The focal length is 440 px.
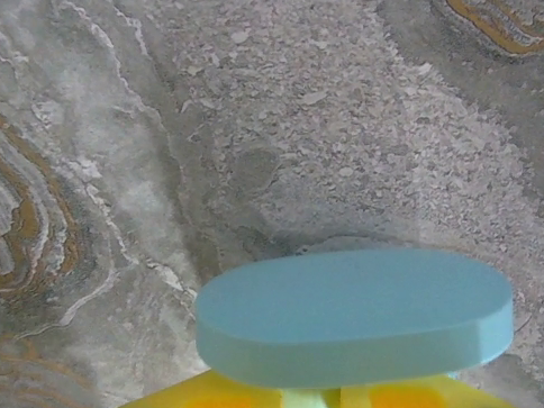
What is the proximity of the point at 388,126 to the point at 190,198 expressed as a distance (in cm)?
5.4

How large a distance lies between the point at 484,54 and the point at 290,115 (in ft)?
0.17

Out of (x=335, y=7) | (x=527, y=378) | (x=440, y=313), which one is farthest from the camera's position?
(x=527, y=378)

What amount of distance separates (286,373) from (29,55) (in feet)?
0.30

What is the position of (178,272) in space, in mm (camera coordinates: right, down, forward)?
(-24, 18, 116)

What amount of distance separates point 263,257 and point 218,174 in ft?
0.08

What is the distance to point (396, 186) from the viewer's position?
11.4 centimetres

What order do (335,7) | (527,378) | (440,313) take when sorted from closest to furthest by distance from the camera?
(440,313)
(335,7)
(527,378)

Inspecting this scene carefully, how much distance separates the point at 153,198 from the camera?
0.368ft

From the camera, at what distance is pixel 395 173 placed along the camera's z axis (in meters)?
0.11

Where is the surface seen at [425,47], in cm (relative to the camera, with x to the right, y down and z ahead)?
(3.9, -4.0, 10.8)

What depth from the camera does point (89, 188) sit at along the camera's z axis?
0.11 meters

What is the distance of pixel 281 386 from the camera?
0.07 metres

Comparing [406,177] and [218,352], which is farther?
[406,177]

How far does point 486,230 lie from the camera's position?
0.385 feet

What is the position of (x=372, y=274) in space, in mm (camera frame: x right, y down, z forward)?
(20, 14, 84)

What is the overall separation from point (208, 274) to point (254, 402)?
0.166 ft

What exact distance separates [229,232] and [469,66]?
7.5cm

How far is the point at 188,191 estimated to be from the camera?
11.2cm

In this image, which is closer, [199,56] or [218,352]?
[218,352]

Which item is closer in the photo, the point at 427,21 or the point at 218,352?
the point at 218,352

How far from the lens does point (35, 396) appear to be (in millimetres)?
120

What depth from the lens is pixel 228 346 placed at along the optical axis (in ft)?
0.23
